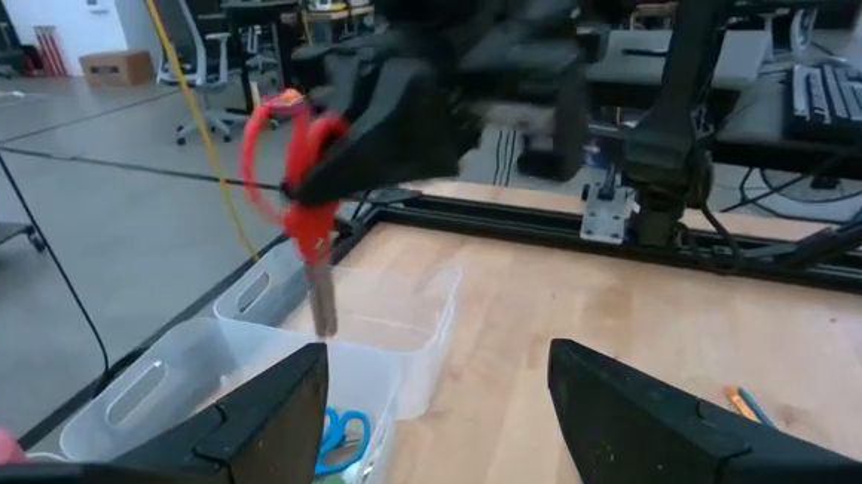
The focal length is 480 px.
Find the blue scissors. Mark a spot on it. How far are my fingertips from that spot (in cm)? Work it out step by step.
Where the fingertips would meet: pixel (434, 356), depth ~ 11.0 cm
Blue scissors: pixel (335, 432), depth ~ 37.3 cm
Forward = object depth - fingertip depth = 37.3 - 11.0 = 26.3 cm
Right of the fingertips ~ -5.3 cm
Down from the fingertips ~ 10.6 cm
Total distance = sqrt(forward**2 + right**2 + down**2) = sqrt(26.3**2 + (-5.3)**2 + 10.6**2) = 28.8 cm
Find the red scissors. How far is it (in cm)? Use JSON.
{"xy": [305, 221], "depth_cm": 22.2}
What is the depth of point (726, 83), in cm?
78.9
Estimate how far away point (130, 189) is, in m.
3.185
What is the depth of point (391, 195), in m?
0.744
